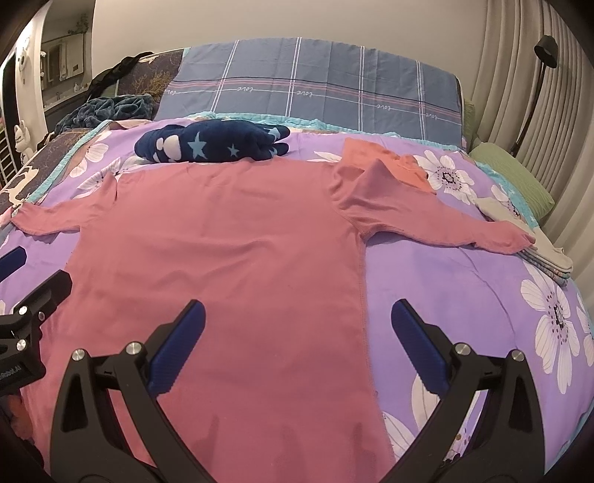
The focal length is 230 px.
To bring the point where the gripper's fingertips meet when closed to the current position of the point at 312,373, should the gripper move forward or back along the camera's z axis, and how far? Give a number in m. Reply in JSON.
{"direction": "forward", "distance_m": 0.030}

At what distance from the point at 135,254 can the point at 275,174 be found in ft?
0.804

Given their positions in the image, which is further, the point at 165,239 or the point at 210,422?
the point at 165,239

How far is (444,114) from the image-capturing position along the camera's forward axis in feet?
2.763

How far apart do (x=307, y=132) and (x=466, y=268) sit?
67.9 centimetres

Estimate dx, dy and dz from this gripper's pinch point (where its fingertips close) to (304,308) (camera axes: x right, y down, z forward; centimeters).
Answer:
(0.5, 2.9, 7.4)

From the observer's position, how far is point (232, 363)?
6.24 inches

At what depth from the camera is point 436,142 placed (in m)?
0.858

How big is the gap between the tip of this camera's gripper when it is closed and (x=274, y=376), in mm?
81

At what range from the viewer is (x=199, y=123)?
422mm

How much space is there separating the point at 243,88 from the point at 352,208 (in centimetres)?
82.8

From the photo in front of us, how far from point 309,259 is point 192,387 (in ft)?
0.567

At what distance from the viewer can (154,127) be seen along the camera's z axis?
579 mm

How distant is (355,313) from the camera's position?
0.662 feet

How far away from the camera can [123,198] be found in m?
0.300

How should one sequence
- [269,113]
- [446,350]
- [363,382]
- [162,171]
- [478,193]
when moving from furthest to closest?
1. [269,113]
2. [478,193]
3. [162,171]
4. [363,382]
5. [446,350]

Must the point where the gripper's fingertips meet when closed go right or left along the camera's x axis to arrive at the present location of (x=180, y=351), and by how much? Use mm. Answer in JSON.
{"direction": "left", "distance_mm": 50}

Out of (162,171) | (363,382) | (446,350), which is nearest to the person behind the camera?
(446,350)

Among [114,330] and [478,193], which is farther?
[478,193]

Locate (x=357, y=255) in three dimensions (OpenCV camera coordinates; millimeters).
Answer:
(68, 21, 254)

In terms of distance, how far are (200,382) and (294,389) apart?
0.246 feet

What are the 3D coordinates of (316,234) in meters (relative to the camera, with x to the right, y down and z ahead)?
(0.022, -0.002, 0.271)

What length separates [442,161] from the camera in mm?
599

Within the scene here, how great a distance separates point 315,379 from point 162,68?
4.584ft

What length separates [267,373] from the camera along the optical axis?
6.16 inches

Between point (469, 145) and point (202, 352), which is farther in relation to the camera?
point (469, 145)

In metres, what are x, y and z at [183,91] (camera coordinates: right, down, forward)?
(-0.506, -0.642, 0.766)
